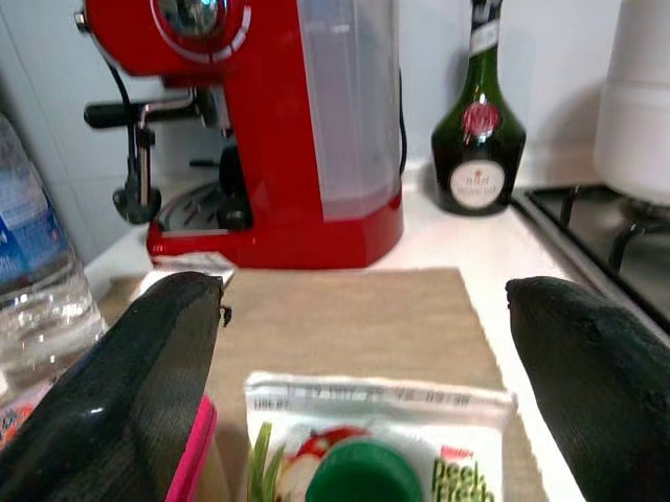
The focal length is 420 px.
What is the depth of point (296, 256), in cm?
38.9
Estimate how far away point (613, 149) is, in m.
0.37
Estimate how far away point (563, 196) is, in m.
0.47
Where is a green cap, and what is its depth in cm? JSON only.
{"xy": [361, 475], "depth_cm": 10.2}
